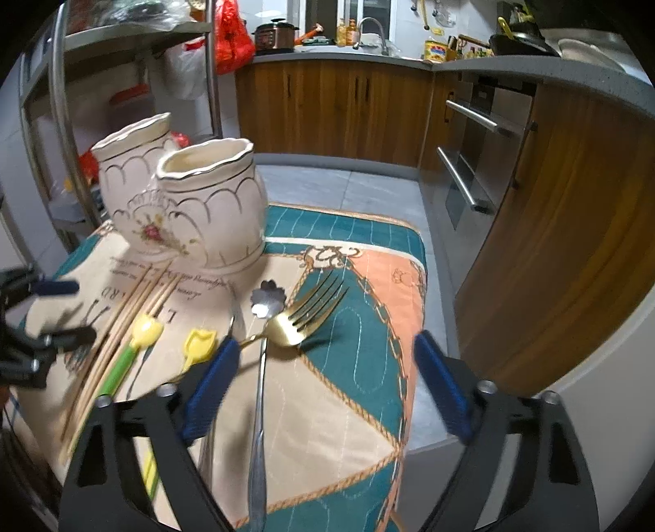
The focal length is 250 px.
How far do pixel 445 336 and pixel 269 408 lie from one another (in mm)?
724

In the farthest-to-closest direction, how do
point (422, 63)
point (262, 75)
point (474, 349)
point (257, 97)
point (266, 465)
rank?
point (257, 97)
point (262, 75)
point (422, 63)
point (474, 349)
point (266, 465)

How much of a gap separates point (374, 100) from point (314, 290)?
144.7 centimetres

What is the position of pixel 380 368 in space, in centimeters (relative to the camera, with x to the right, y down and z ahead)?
(3.4, 6.3, 15.1)

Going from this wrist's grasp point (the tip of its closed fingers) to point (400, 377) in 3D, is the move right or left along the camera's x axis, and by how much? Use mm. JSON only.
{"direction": "right", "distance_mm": 45}

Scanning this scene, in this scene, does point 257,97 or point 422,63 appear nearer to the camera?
point 422,63

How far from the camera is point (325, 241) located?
23.5cm

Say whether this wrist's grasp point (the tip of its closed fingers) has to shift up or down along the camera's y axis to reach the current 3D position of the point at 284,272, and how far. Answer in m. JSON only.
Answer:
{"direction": "up", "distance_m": 0.034}

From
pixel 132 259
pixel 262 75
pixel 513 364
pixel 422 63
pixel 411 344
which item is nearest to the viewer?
pixel 411 344

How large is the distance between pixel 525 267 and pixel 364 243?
0.343 m

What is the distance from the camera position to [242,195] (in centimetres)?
16.8

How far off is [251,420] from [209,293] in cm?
11.0

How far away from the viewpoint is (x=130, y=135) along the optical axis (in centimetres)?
12.8

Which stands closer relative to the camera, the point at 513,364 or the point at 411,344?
the point at 411,344

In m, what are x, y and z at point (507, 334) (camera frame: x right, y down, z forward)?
(0.342, 0.122, 0.379)

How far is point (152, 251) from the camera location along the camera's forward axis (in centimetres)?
20.2

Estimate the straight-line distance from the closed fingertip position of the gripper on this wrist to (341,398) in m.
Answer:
0.041

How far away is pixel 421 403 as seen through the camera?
586mm

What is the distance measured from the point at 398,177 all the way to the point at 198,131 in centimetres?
123.8

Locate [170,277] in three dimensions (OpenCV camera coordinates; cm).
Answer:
(-14.6, 0.7, 20.2)

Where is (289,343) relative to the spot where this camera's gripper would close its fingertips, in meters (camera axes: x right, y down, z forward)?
(-0.025, 0.009, 0.022)

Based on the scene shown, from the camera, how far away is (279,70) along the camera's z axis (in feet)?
3.719

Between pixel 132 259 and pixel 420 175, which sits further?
pixel 420 175

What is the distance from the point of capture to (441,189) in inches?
37.49

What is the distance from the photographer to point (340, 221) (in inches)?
10.15

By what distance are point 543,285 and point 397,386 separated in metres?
0.341

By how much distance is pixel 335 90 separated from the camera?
119.3 centimetres
